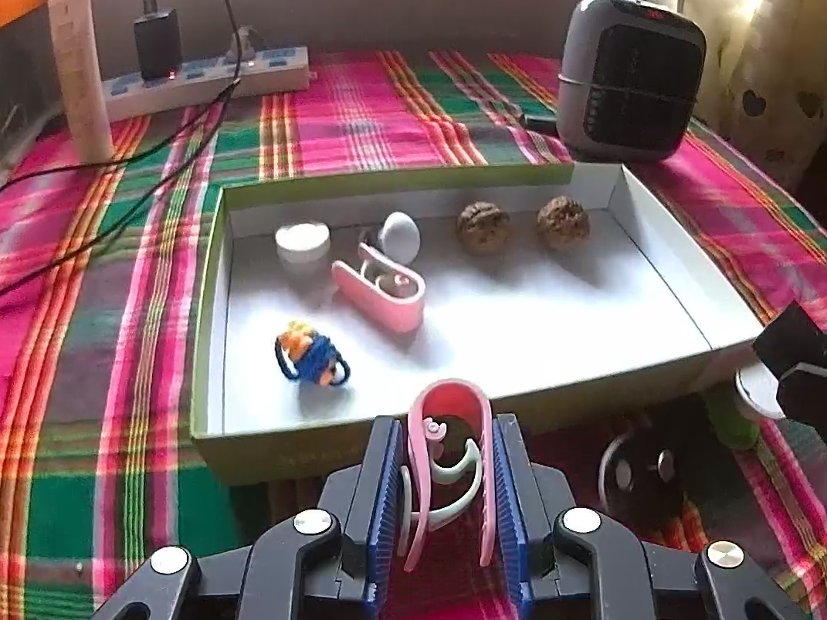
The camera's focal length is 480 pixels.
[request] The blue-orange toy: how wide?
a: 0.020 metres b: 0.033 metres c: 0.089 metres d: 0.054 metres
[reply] a
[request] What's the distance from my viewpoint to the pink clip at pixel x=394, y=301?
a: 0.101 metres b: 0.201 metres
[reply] b
